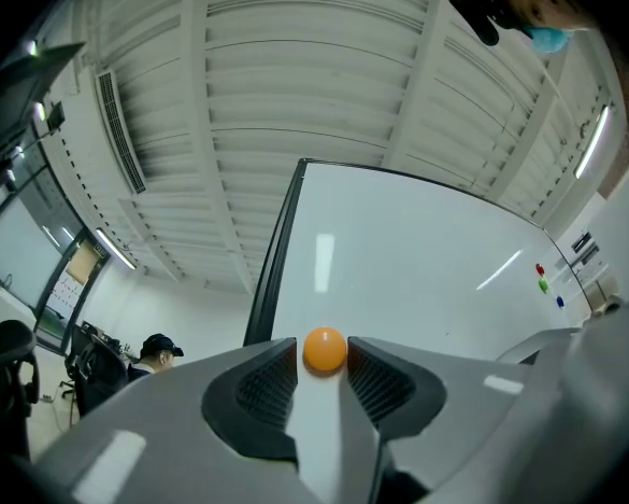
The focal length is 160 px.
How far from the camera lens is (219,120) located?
107.4 centimetres

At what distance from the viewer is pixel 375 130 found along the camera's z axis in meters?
1.134

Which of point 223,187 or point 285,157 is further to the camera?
point 223,187

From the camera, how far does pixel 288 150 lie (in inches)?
51.37

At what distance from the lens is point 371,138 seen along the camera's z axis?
3.888ft

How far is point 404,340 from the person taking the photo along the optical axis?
114mm

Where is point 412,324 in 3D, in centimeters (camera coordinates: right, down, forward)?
(8.5, 6.3, 12.1)

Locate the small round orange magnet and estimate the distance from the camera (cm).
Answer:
(324, 350), 10.5 cm

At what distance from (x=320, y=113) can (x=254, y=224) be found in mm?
1408

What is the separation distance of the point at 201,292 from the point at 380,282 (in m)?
3.872

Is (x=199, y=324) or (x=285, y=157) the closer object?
(x=285, y=157)

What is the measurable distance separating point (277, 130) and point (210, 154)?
650 mm

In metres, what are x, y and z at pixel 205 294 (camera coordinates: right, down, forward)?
(-2.287, 0.875, 3.009)

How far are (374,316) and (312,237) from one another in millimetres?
98

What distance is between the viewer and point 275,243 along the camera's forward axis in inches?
6.33

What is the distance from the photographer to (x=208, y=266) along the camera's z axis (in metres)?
2.710

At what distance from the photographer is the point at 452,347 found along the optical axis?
0.355ft

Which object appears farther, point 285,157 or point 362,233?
point 285,157
